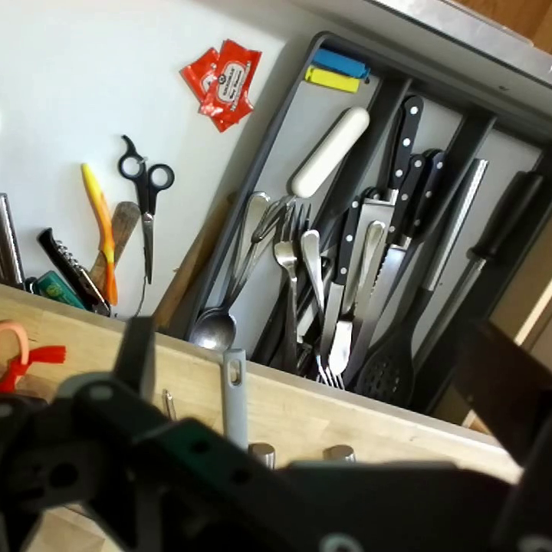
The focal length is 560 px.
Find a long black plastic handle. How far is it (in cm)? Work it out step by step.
Position in the image: (525, 186)
Edges: (479, 256), (534, 173)
Size in pixels = √((534 - 479)² + (256 - 173)²) = 100 px
Actual size ≈ 10.9 cm
Depth = focal length × actual size / size in pixels = 560 × 10.9 / 100 = 61.0 cm
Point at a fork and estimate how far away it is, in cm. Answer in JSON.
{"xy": [283, 248], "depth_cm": 65.1}
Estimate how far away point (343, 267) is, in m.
0.655
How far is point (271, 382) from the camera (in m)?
0.520
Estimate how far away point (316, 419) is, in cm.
53.6
